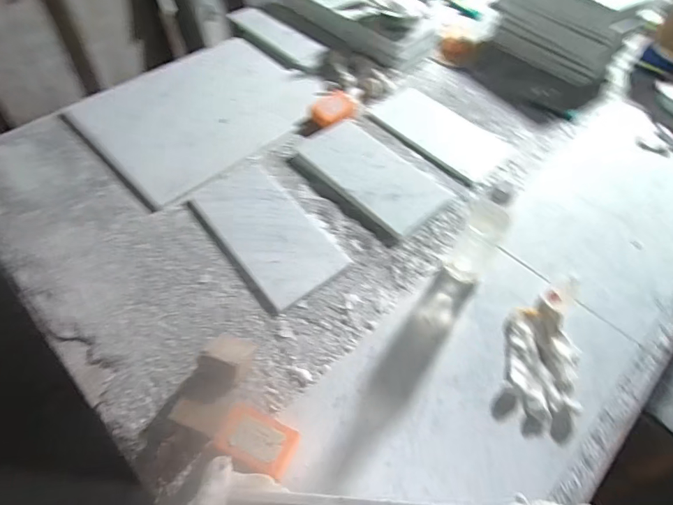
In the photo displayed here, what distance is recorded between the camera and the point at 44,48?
165.8cm

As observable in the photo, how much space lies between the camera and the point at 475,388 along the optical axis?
0.582 meters

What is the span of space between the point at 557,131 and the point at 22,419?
1923 millimetres

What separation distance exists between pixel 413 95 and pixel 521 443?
78.2 centimetres

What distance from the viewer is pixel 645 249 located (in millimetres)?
741

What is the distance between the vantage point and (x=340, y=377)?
1.947 feet

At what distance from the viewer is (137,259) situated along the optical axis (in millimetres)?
717

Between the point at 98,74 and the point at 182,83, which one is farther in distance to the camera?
the point at 98,74

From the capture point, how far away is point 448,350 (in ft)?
2.019

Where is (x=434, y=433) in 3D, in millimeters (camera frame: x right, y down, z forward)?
(130, 240, 550)

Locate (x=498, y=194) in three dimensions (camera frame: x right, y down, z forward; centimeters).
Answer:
(21.2, -7.7, 54.6)

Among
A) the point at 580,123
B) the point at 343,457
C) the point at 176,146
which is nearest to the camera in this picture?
the point at 343,457

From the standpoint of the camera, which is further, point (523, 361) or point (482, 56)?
point (482, 56)

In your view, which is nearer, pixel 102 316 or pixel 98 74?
pixel 102 316

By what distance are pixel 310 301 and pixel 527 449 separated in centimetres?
36.5

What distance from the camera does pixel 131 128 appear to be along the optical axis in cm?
88.3

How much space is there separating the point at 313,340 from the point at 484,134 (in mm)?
622

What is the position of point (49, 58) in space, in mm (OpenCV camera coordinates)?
(-1168, -790, 1689)

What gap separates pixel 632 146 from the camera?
3.075 feet

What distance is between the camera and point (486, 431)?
0.554 meters

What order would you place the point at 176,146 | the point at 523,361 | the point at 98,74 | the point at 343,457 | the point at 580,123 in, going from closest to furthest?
the point at 343,457 → the point at 523,361 → the point at 176,146 → the point at 580,123 → the point at 98,74

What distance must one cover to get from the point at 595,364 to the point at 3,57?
2104mm

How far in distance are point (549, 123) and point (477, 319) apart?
1.978 ft
